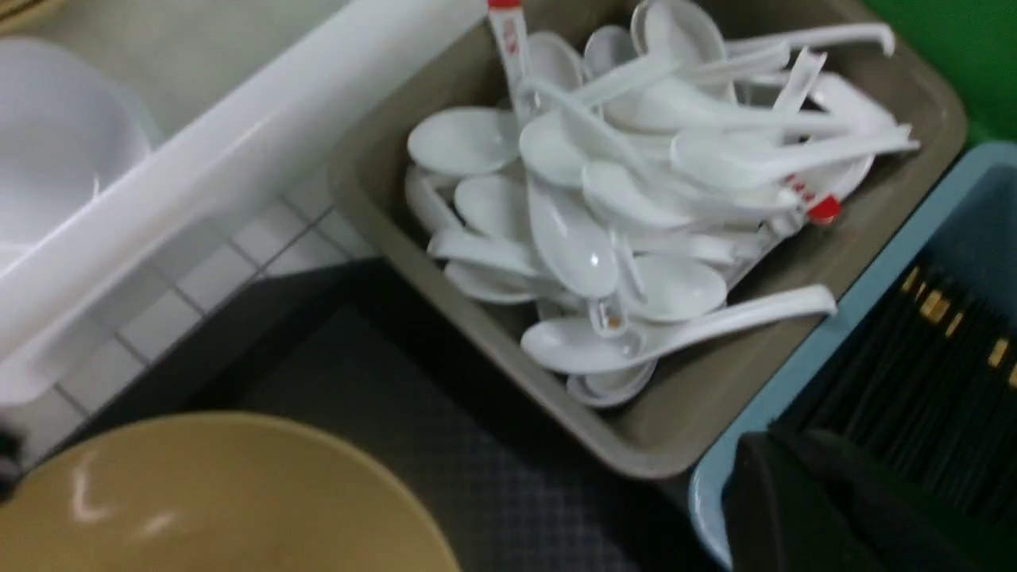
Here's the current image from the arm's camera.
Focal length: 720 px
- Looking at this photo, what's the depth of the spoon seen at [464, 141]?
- 0.369 m.
